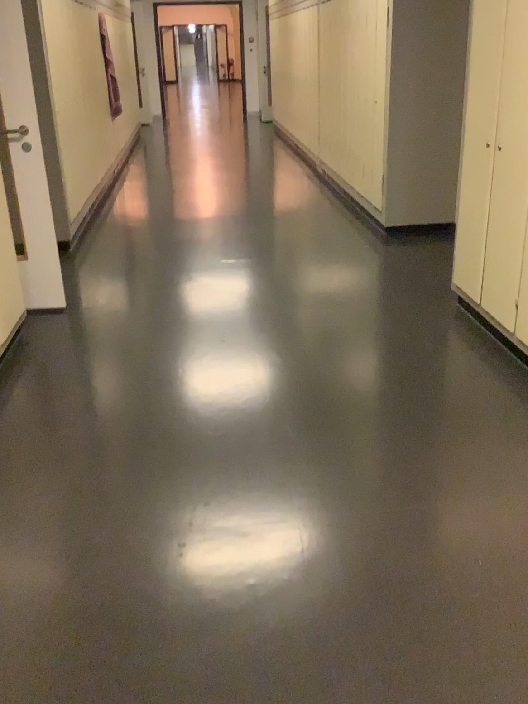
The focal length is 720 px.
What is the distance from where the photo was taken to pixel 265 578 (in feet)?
6.67

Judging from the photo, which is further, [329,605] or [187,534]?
[187,534]

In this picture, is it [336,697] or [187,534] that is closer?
[336,697]

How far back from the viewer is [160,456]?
8.72ft

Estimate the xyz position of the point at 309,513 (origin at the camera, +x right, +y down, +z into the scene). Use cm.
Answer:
(14, 51, 230)

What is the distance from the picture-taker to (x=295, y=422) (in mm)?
2861

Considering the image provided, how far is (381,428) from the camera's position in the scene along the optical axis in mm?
2775

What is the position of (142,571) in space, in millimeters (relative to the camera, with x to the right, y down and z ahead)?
(-343, 623, 2077)

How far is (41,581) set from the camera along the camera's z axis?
2055mm

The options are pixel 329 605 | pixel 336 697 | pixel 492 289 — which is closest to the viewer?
pixel 336 697

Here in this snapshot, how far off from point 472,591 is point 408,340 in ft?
5.83

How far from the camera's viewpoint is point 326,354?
3455 mm

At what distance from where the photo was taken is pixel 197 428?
2.84 metres

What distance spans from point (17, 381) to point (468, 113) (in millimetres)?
2453

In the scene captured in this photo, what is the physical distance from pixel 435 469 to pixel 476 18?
2139mm

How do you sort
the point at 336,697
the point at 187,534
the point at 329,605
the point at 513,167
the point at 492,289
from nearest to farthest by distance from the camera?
the point at 336,697 → the point at 329,605 → the point at 187,534 → the point at 513,167 → the point at 492,289

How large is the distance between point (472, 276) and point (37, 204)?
231cm

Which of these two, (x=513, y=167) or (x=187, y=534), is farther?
(x=513, y=167)

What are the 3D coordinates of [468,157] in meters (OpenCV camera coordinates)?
(1.00, -0.95, 3.46)

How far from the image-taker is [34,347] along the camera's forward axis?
11.9ft

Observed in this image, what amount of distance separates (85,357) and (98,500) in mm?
1236

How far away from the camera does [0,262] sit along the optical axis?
10.9 ft

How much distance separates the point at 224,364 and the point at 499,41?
74.5 inches
